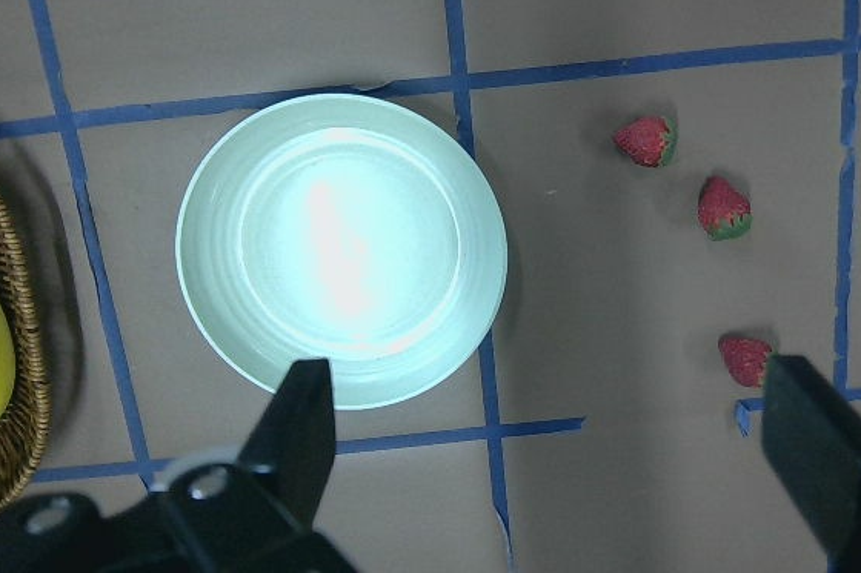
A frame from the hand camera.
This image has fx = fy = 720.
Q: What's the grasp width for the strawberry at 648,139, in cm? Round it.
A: 4
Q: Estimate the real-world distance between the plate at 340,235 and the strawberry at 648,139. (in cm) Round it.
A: 20
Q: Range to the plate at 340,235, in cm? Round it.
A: 45
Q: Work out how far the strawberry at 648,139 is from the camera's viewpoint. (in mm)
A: 423
